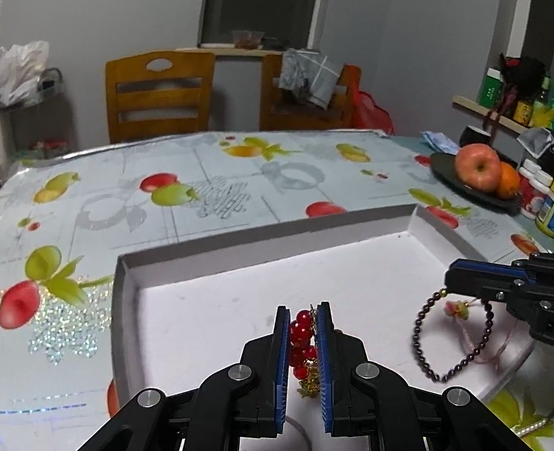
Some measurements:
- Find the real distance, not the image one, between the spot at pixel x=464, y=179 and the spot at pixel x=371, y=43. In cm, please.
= 119.2
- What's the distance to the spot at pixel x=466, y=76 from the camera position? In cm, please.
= 86.0
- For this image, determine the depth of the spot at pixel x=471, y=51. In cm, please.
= 80.0
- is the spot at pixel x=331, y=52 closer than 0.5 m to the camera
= no
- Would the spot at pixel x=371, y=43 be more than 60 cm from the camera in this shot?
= yes
